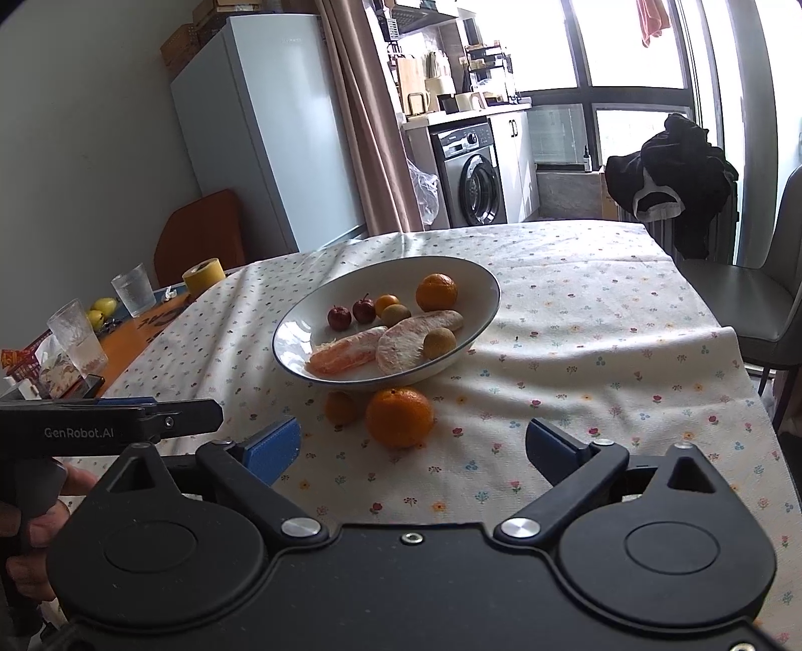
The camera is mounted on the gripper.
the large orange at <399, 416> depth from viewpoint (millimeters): 222
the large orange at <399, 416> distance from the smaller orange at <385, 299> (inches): 6.3
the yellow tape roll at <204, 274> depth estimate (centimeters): 60.1
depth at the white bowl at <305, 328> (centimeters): 35.8
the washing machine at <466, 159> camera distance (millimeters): 1752
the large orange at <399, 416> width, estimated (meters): 0.043
